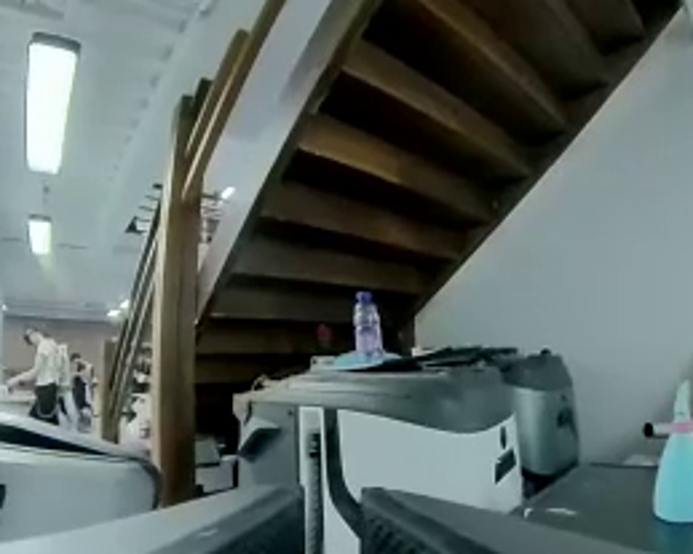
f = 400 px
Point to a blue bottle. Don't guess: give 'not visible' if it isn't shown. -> (x=683, y=475)
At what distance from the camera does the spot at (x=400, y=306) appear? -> Approximately 7.6 feet.
